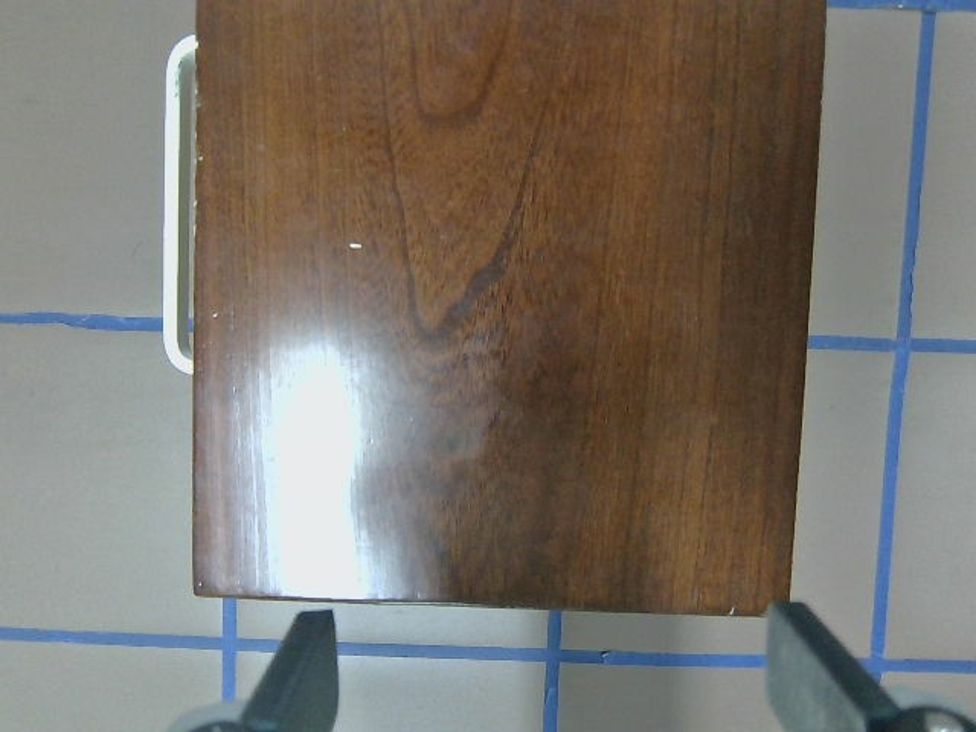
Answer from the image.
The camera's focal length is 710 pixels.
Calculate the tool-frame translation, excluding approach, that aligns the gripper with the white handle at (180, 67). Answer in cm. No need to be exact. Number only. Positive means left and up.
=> [+17, +18]
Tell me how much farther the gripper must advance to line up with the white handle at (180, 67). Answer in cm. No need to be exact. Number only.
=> 21
